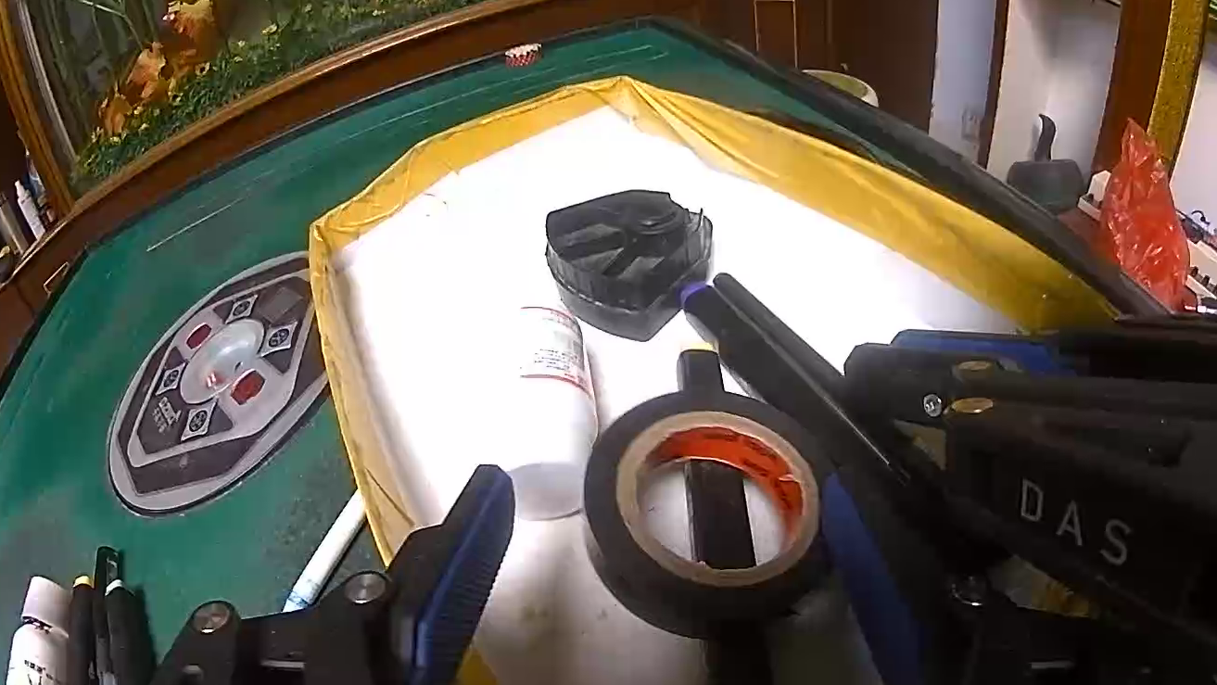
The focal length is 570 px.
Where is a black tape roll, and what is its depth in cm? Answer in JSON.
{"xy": [678, 594], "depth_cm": 11.0}
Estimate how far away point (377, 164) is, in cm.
39.8
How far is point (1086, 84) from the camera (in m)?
0.912
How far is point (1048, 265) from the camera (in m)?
0.146
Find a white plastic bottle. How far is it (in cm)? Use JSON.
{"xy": [549, 414], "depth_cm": 14.6}
